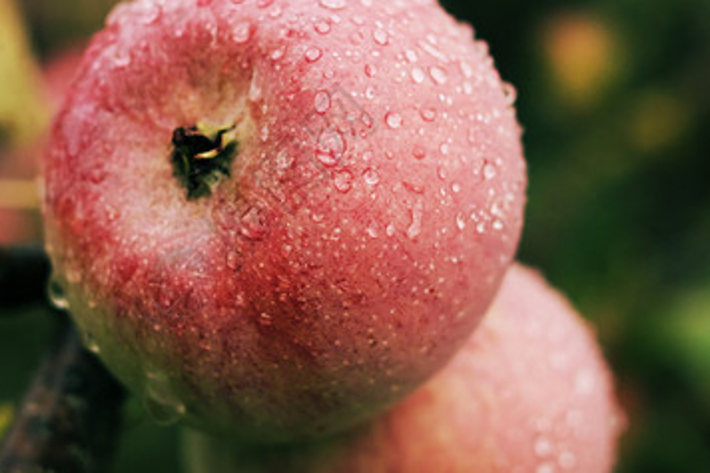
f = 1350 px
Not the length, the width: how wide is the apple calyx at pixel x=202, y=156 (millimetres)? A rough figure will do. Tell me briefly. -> About 11 millimetres, judging by the image.
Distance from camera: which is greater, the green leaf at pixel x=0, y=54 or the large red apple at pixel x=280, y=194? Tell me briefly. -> I'd go with the green leaf.
